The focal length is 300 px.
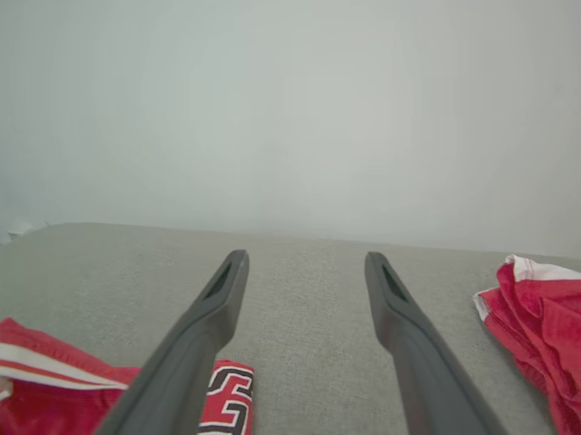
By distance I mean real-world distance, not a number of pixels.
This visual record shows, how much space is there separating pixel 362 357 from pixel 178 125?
64.8 cm

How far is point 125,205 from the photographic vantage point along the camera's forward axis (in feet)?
2.907

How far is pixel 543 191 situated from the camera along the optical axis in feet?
1.811

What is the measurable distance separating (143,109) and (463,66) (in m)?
0.687

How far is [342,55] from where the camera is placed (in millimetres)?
543

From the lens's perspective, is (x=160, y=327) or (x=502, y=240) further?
(x=502, y=240)

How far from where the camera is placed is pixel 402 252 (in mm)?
409

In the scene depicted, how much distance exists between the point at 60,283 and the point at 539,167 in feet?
2.722

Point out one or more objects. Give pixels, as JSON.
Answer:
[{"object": "garment", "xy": [34, 386]}]

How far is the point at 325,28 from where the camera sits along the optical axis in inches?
20.82

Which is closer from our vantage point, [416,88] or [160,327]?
[160,327]

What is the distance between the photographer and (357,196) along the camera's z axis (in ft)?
2.187

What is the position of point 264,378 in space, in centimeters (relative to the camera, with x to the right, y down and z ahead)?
(-2.2, 13.8, 25.4)

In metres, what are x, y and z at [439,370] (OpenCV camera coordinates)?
(0.033, 0.034, 0.062)

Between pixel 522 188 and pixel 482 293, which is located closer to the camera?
pixel 482 293

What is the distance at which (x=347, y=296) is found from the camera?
0.331 m

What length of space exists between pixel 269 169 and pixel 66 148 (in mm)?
590

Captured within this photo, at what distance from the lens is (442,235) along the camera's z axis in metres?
0.658
